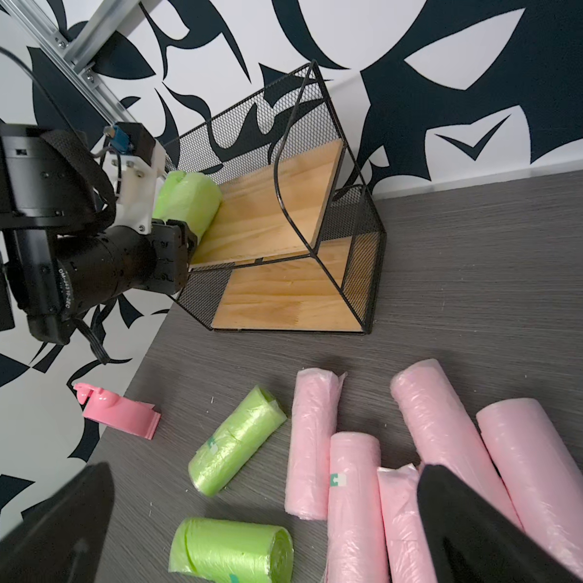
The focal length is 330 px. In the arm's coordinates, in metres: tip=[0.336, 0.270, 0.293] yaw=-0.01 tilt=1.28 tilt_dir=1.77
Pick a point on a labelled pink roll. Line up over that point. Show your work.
Labelled pink roll: pixel (565, 521)
Spot straight below the gripper: (464, 572)
Error right in the image ≈ 0.078 m
Error up in the image ≈ 0.020 m
Image right, in the arm's axes = (cos(yaw), sin(yaw)) = (cos(-0.01), sin(-0.01)) = (1.000, -0.010)
Image up, in the arm's axes = (-sin(yaw), cos(yaw)) = (0.010, 1.000)
Move = error right × image right + error up × image up = 0.078 × (1.000, -0.010) + 0.020 × (0.010, 1.000) = (0.078, 0.019) m
Goal = tip + move = (0.336, 0.270) + (0.078, 0.019) = (0.414, 0.289) m
Distance to move = √(0.078² + 0.019²) = 0.080 m
Lined up before the move (within 0.02 m)? 0.080 ≥ 0.02, so no
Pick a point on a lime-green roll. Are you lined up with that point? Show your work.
Lime-green roll: pixel (257, 418)
Spot straight below the gripper: (464, 572)
Error right in the image ≈ -0.175 m
Error up in the image ≈ 0.141 m
Image right, in the arm's axes = (cos(yaw), sin(yaw)) = (cos(-0.01), sin(-0.01)) = (1.000, -0.010)
Image up, in the arm's axes = (-sin(yaw), cos(yaw)) = (0.010, 1.000)
Move = error right × image right + error up × image up = -0.175 × (1.000, -0.010) + 0.141 × (0.010, 1.000) = (-0.174, 0.143) m
Goal = tip + move = (0.336, 0.270) + (-0.174, 0.143) = (0.162, 0.413) m
Distance to move = √((-0.174)² + 0.143²) = 0.225 m
Lined up (within 0.02 m)? 0.225 ≥ 0.02, so no
